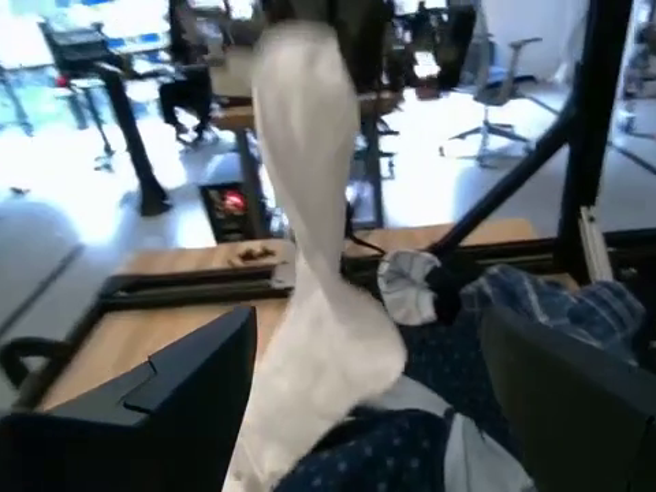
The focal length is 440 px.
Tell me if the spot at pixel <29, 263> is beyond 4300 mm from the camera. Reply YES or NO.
NO
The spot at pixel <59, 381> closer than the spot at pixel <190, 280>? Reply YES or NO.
YES
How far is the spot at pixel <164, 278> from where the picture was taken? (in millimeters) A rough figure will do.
748 mm
